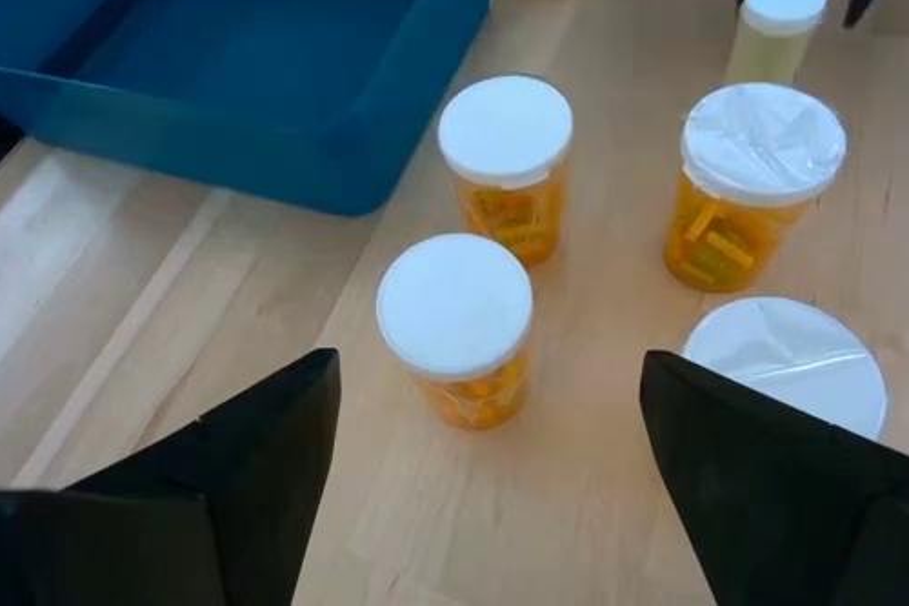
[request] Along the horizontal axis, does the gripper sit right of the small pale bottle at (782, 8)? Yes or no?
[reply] no
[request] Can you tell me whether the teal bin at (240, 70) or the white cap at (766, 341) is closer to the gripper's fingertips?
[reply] the white cap
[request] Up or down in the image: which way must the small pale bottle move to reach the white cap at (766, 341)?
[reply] down
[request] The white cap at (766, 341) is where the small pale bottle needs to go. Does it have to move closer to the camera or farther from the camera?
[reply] closer
